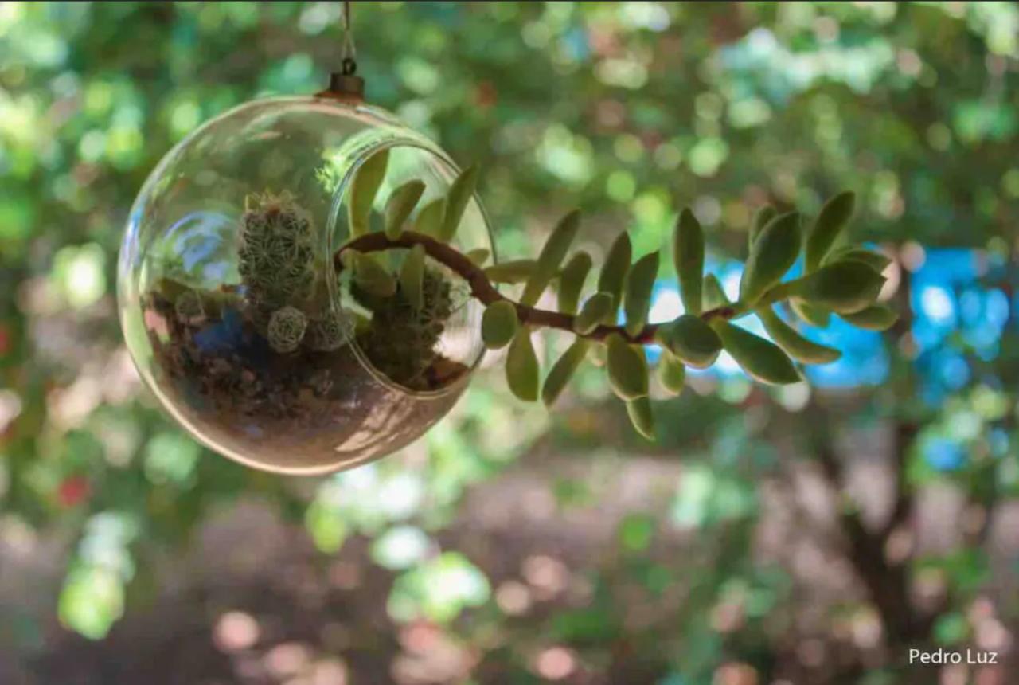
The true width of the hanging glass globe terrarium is 12.0 cm.
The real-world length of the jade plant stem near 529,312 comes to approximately 14.6 cm.
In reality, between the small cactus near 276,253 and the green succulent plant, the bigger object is the green succulent plant.
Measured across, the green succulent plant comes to 6.1 cm.
